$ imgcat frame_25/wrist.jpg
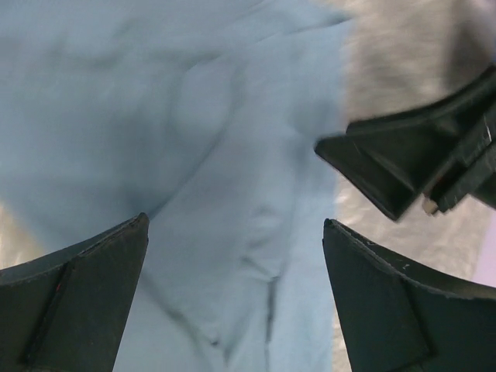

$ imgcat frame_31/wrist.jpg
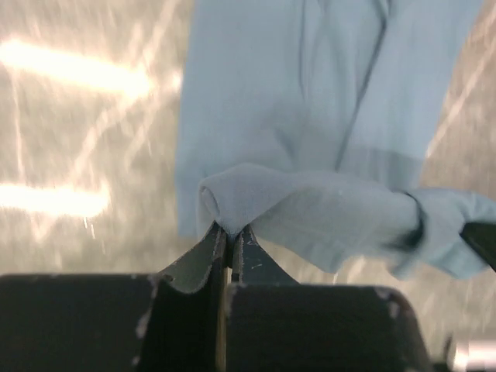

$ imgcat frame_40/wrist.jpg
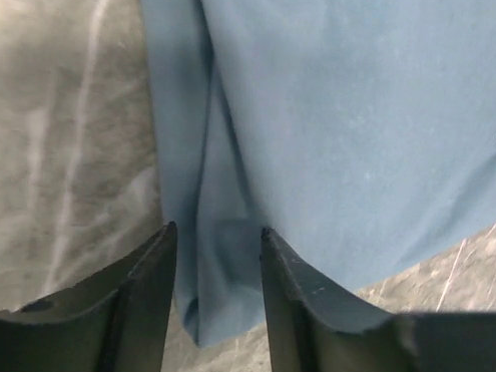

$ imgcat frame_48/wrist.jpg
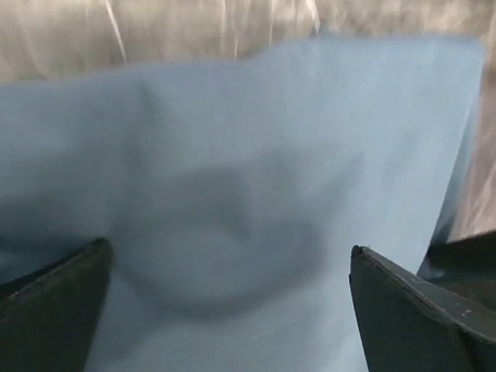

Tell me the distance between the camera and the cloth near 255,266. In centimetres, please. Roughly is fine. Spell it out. Nineteen centimetres
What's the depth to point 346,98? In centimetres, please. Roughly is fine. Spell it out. Twenty-one centimetres
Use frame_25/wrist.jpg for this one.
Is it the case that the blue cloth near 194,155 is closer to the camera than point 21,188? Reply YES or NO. NO
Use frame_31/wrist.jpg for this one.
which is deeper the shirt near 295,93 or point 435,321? Point 435,321
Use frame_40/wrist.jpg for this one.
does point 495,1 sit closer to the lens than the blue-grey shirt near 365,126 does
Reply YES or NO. NO
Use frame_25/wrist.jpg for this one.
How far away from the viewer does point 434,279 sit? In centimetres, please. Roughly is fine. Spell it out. Eight centimetres
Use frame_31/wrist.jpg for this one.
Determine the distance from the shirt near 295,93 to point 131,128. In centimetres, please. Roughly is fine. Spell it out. Fourteen centimetres
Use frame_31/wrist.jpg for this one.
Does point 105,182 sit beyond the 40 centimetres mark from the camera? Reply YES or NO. NO
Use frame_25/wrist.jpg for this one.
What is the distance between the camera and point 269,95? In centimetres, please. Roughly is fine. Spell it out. Twenty-seven centimetres
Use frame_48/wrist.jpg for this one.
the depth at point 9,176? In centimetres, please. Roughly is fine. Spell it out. Twelve centimetres
